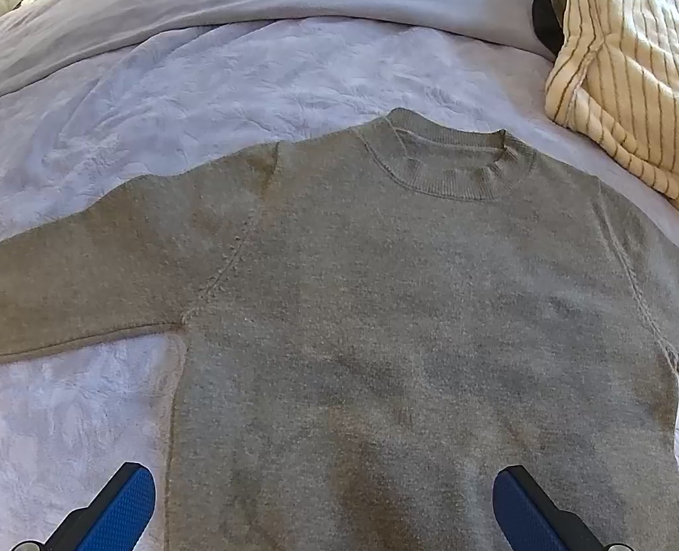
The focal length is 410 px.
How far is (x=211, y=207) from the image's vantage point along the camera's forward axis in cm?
32.9

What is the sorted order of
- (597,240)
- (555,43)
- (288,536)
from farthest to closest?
(555,43)
(597,240)
(288,536)

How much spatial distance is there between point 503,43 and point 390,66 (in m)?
0.211

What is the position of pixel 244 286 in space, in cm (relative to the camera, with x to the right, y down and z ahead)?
(-7.0, 0.7, 29.2)

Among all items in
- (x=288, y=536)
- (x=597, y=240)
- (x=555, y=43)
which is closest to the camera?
(x=288, y=536)

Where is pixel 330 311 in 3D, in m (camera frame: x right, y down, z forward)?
(-0.006, 0.025, 0.284)

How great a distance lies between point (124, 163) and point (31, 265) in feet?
0.447

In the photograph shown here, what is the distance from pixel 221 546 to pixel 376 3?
2.168 feet

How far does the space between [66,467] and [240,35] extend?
0.529 m

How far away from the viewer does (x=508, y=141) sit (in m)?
0.355

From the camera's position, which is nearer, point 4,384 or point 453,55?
point 4,384

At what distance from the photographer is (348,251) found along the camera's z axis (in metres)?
0.308

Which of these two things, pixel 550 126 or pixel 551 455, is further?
pixel 550 126

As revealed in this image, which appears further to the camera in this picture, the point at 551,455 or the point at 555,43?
the point at 555,43

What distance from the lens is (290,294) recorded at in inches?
11.45

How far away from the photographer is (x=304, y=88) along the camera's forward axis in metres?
0.440

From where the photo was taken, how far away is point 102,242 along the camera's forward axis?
0.314 meters

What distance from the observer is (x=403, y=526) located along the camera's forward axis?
0.679 feet

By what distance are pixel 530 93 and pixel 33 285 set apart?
0.605 meters

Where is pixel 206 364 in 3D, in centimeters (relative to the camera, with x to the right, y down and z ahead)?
(-8.9, 5.9, 25.7)

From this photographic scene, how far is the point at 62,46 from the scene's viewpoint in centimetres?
50.1

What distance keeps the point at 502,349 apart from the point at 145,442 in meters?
0.261

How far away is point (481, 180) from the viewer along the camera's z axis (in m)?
0.333
